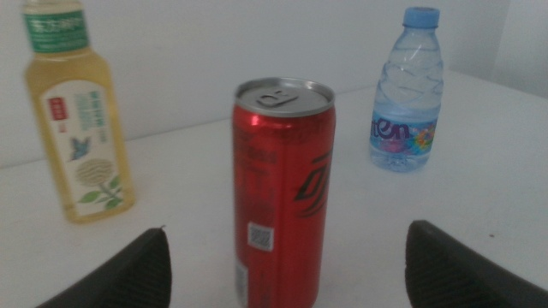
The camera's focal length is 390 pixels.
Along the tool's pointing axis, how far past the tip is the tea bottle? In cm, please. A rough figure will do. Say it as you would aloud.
Nineteen centimetres.
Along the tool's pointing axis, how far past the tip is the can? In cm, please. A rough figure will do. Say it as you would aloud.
Eight centimetres.
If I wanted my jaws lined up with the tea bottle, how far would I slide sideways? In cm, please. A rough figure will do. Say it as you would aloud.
Left: fifteen centimetres.
